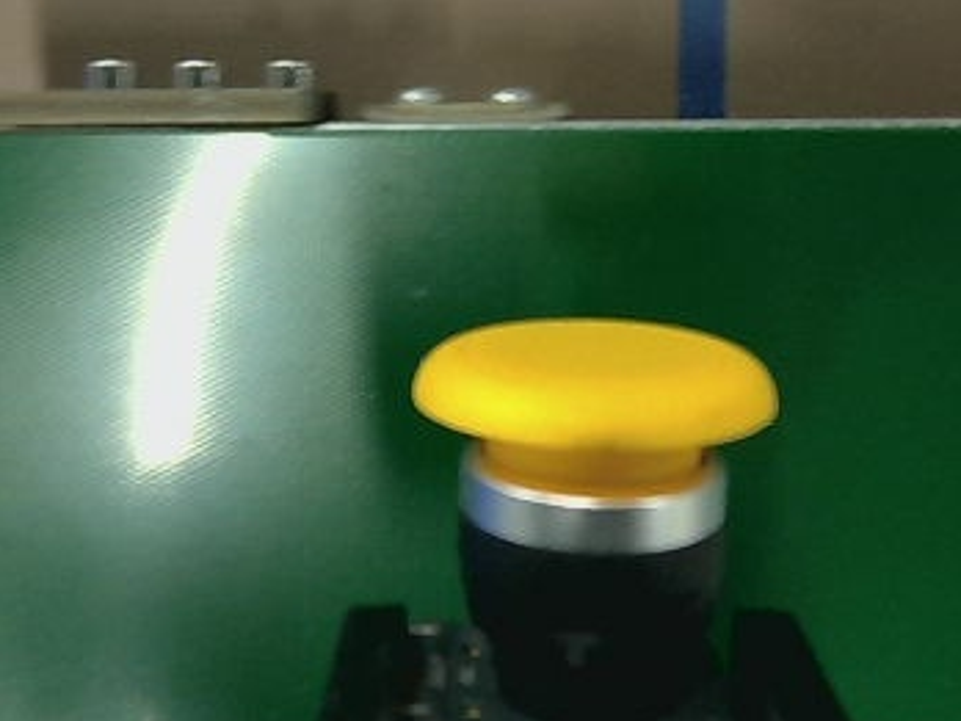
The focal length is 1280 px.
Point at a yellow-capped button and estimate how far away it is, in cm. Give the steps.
Pixel: (581, 404)
Edge pixels: (421, 406), (774, 406)
Apparent size = 774 - 421 = 353 px
Physical size ≈ 4.2 cm
Distance = focal length × physical size / apparent size = 1280 × 4.2 / 353 = 15.2 cm
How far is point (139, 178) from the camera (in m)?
0.201
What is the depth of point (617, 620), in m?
0.138
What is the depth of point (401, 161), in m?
0.201
